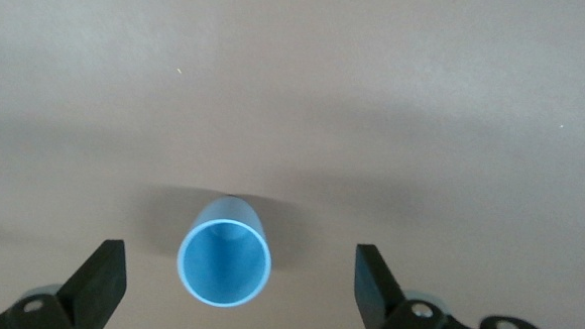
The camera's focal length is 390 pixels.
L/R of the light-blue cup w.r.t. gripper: Left
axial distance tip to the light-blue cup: 23 centimetres
